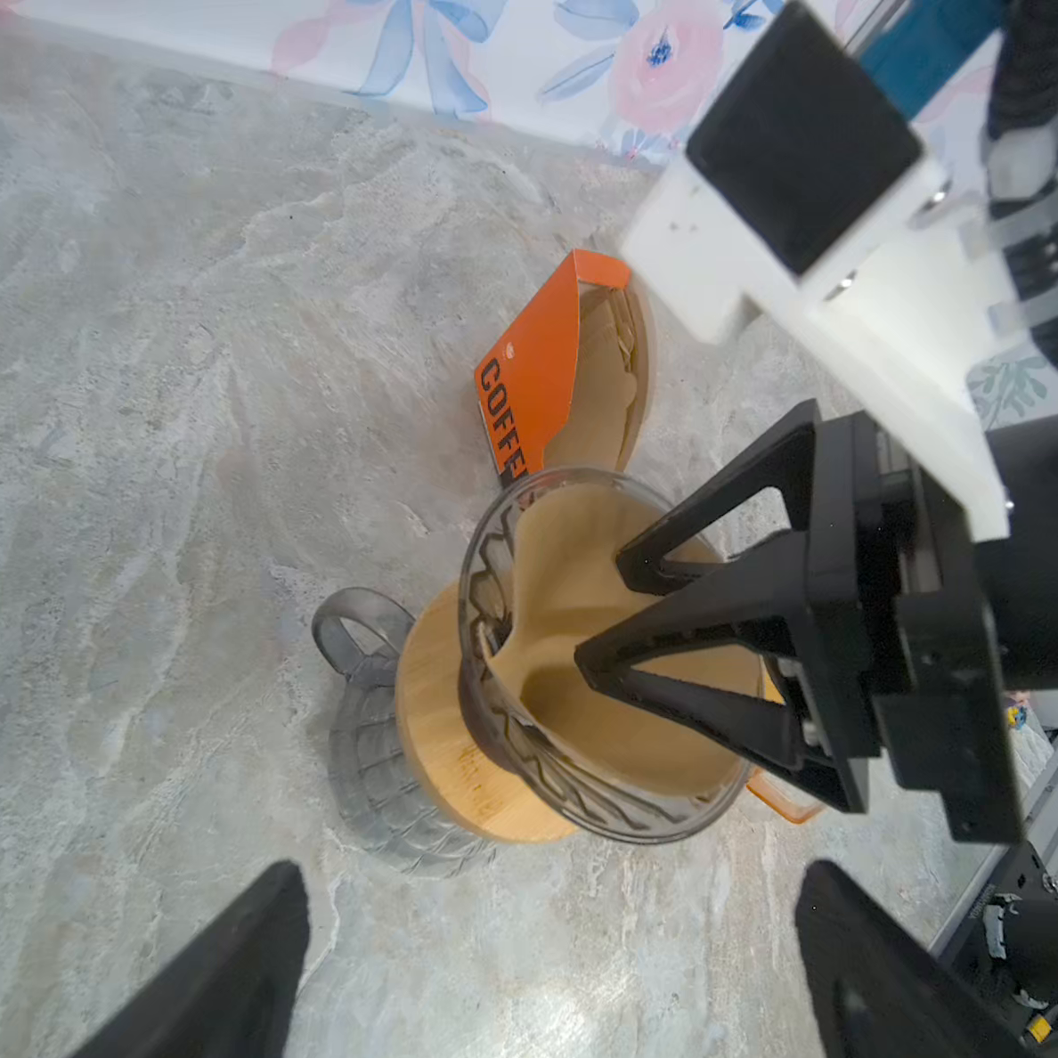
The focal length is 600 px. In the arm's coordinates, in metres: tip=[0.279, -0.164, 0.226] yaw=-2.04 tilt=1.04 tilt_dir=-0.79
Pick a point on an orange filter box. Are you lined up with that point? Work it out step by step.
Orange filter box: pixel (558, 380)
Where the gripper would land if lowered straight down: (317, 896)
Gap right in the picture ≈ 0.076 m
Gap up in the picture ≈ 0.242 m
Picture right, in the arm's axes = (cos(yaw), sin(yaw)) = (cos(-2.04), sin(-2.04)) = (-0.452, -0.892)
Picture up, in the arm's axes = (-sin(yaw), cos(yaw)) = (0.892, -0.452)
Move = gap right × picture right + gap up × picture up = 0.076 × (-0.452, -0.892) + 0.242 × (0.892, -0.452) = (0.182, -0.177) m
Goal = tip + move = (0.279, -0.164) + (0.182, -0.177) = (0.461, -0.341) m
Distance to move = √(0.182² + (-0.177)²) = 0.254 m
Lined up (within 0.02 m)? 0.254 ≥ 0.02, so no
